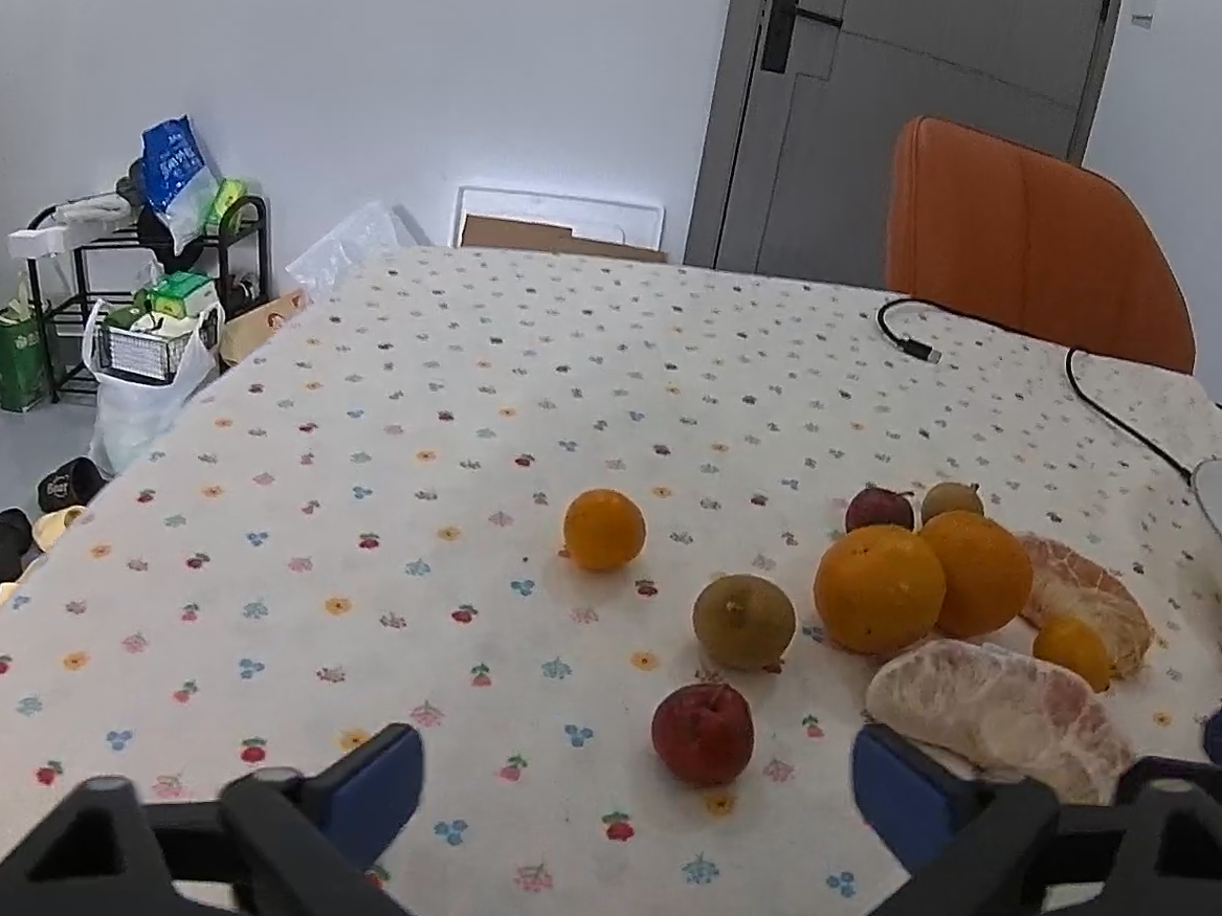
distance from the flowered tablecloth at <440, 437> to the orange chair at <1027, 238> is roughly 68.2 cm
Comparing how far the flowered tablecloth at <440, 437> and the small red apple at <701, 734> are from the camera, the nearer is the small red apple.
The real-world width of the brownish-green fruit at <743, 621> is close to 2.9 cm.
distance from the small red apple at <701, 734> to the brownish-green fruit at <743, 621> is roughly 4.1 cm
